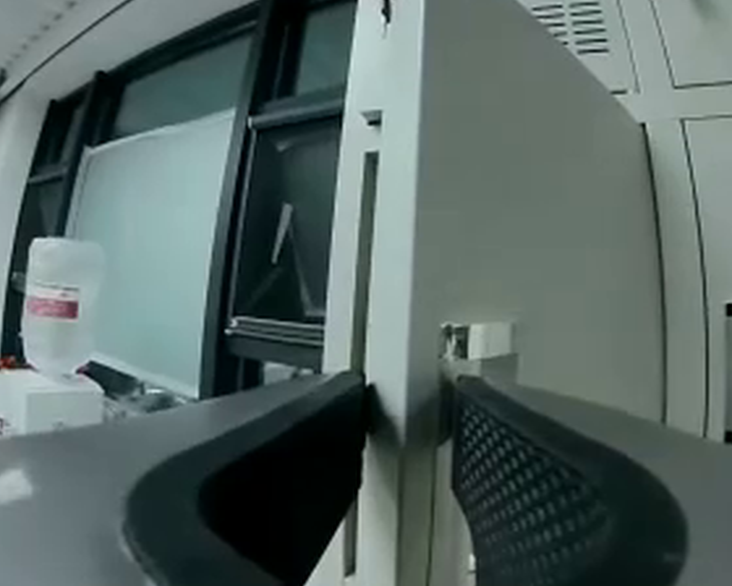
**Could you estimate how far the spot at pixel column 77, row 255 is from the camera? In m, please.**
1.20

**Could you estimate how far the spot at pixel column 231, row 302 is from the camera? In m, please.**
1.40

**Could you estimate how far the spot at pixel column 662, row 333 is from the camera? In m, please.**
0.25

**Could you estimate how far the spot at pixel column 220, row 419 is from the camera? In m, please.**
0.08

**Could you estimate how far the spot at pixel column 312, row 364 is from the camera? In m, please.**
1.23

